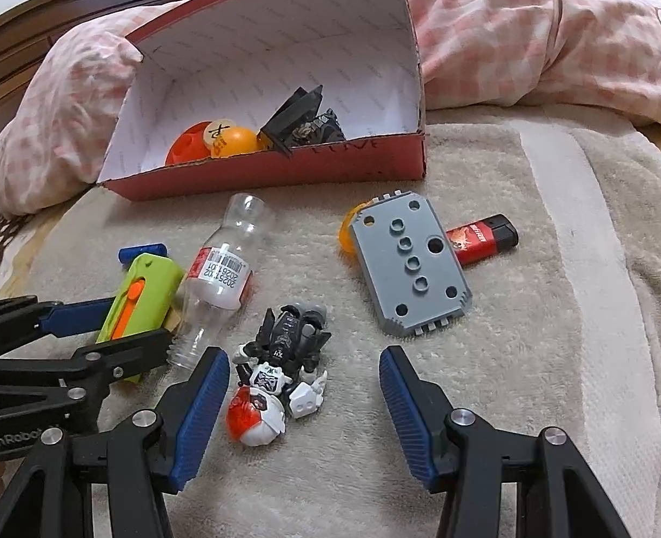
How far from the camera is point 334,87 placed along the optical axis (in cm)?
24.6

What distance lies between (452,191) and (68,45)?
21.80 inches

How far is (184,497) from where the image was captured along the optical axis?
0.10 m

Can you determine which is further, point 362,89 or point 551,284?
point 362,89

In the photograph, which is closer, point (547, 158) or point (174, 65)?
point (547, 158)

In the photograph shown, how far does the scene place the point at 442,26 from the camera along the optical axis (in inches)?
8.50

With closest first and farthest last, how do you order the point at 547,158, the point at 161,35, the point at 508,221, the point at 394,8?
the point at 508,221 < the point at 547,158 < the point at 394,8 < the point at 161,35

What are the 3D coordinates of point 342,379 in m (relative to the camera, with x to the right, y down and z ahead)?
(0.006, 0.045, 0.132)

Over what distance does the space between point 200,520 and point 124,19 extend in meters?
0.57

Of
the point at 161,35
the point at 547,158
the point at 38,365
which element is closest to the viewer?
the point at 38,365

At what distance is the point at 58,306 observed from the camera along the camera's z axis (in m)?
0.14

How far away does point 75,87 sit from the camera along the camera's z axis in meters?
0.28

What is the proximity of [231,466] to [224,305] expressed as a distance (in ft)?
0.24

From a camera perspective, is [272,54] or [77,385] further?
[272,54]

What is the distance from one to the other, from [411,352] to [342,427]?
4.2cm

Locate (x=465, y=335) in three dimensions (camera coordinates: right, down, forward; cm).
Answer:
(5.8, 2.8, 13.2)

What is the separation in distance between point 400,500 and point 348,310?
3.48 inches

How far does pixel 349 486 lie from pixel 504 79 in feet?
1.02

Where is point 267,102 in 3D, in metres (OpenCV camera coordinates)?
(-0.054, -0.147, 0.263)

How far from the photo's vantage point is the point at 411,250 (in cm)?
14.7

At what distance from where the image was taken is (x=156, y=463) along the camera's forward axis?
0.06m

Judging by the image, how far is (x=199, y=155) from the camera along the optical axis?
0.25 m

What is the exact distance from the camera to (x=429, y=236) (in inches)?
5.81
